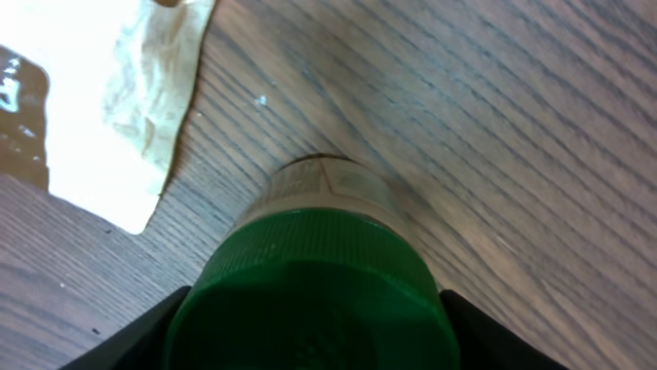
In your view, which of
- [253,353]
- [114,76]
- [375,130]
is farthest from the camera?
[375,130]

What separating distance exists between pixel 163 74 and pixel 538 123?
14.6cm

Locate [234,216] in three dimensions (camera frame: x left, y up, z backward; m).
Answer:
(0.042, -0.015, -0.152)

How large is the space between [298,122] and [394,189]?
50 mm

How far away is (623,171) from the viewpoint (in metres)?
0.137

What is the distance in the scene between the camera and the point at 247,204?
150mm

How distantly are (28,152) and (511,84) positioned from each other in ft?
0.635

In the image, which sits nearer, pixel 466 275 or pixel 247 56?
pixel 247 56

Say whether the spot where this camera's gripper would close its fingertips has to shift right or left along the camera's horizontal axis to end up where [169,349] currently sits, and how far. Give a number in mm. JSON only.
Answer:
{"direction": "left", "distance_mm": 33}

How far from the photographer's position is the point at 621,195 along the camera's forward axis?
0.140 meters

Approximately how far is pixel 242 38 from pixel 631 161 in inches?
6.54

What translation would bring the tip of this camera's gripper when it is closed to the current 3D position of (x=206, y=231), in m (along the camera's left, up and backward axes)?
(0.055, 0.012, -0.060)

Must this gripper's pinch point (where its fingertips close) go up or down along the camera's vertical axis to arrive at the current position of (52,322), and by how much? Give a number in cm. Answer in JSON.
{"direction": "down", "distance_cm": 3.9}

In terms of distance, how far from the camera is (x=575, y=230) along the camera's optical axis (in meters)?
0.146

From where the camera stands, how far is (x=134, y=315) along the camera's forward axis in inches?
6.71

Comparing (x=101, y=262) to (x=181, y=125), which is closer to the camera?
(x=181, y=125)

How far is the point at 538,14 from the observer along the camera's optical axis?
0.403 feet

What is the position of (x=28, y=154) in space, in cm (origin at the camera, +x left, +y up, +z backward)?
(11.9, 1.2, -13.2)

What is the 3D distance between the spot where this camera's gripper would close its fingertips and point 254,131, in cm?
7.9

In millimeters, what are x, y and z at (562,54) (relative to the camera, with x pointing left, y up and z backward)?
(-90, 49, -126)

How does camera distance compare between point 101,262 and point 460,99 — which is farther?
point 101,262

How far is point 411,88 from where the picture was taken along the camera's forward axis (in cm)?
13.2

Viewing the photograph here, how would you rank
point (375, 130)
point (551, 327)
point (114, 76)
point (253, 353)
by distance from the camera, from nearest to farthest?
1. point (253, 353)
2. point (114, 76)
3. point (375, 130)
4. point (551, 327)

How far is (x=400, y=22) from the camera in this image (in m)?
0.126

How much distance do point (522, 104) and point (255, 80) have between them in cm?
10.7

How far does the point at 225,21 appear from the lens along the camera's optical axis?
0.422ft

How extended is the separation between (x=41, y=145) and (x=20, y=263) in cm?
7.9
